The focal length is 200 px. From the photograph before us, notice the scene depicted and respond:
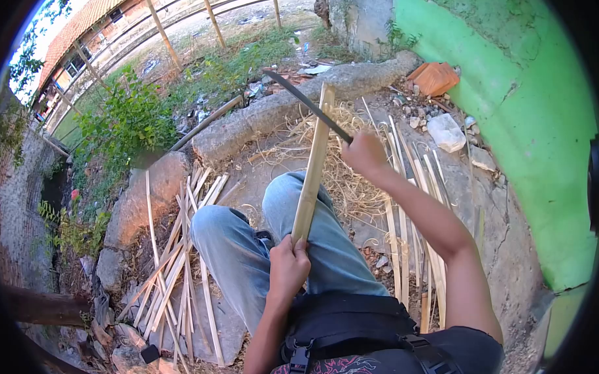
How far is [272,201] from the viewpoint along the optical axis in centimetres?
39.7

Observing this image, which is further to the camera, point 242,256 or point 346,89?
point 346,89

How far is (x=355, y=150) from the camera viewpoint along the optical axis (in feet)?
1.28

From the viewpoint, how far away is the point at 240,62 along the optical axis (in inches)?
51.06

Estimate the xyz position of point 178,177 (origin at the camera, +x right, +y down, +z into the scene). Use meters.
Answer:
(-0.659, -0.053, 0.966)

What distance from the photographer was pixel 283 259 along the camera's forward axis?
12.72 inches

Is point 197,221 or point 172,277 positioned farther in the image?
point 172,277

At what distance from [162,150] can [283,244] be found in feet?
4.37

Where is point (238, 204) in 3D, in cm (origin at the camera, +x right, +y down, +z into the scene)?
(-29.5, 8.6, 94.2)

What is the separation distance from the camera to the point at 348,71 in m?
1.17

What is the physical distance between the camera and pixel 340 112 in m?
1.00

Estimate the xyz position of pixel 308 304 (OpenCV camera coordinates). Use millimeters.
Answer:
(20, 234, 353)

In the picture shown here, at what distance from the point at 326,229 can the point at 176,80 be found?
3010mm

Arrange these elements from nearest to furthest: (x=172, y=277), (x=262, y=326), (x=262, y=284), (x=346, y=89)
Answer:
(x=262, y=326) → (x=262, y=284) → (x=172, y=277) → (x=346, y=89)

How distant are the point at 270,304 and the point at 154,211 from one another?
3.234 feet

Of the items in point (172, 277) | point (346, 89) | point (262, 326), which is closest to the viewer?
point (262, 326)

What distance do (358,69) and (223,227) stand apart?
1.32 metres

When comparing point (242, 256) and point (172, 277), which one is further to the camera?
point (172, 277)

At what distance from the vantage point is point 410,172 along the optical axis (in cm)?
91.9

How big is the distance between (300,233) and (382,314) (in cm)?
22.1

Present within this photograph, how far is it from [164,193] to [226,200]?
0.39 metres

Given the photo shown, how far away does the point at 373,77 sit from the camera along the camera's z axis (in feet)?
3.80

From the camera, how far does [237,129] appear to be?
3.426ft
